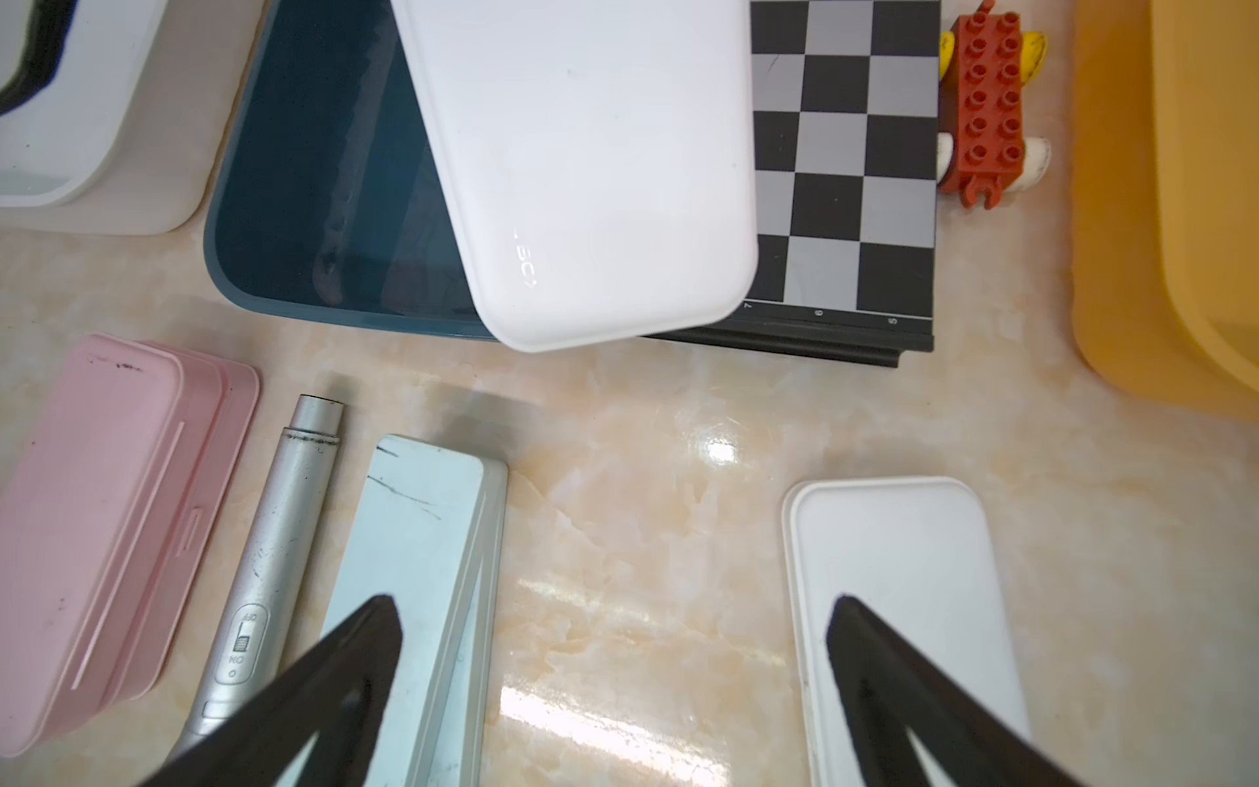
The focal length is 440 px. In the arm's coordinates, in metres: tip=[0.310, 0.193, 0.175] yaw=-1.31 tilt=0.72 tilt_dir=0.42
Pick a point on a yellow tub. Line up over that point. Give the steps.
Yellow tub: at (1130, 187)
Spot straight below the gripper: (657, 546)
Gap right in the picture ~ 0.223 m
Gap up in the picture ~ 0.155 m
Picture right, in the arm's axes = (cos(yaw), sin(yaw)) = (cos(-1.31), sin(-1.31)) = (0.258, -0.966)
Picture up, in the arm's axes = (-sin(yaw), cos(yaw)) = (0.966, 0.258)
Move = gap right * picture right + gap up * picture up = 0.223 * (0.258, -0.966) + 0.155 * (0.966, 0.258) = (0.207, -0.175) m
Goal = tip + move = (0.310, 0.193) + (0.207, -0.175) = (0.517, 0.018) m
Length of the move = sqrt(0.207**2 + (-0.175)**2) = 0.271 m
Lined up already (within 0.02 m)? 0.271 >= 0.02, so no
